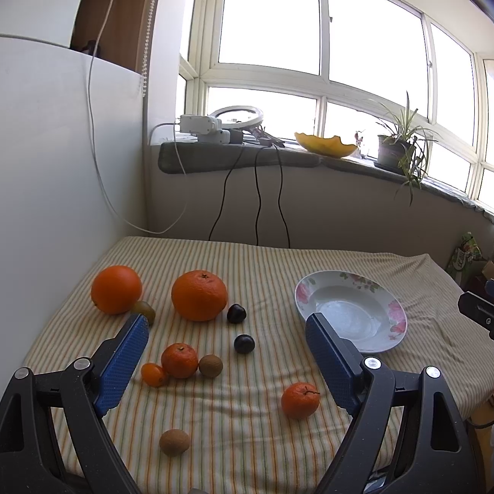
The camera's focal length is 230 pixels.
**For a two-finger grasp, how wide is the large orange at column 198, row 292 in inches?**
roughly 2.8 in

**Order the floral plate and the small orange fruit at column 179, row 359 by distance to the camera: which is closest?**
Going with the small orange fruit.

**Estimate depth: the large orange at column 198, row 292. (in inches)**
I'd estimate 11.1 in.

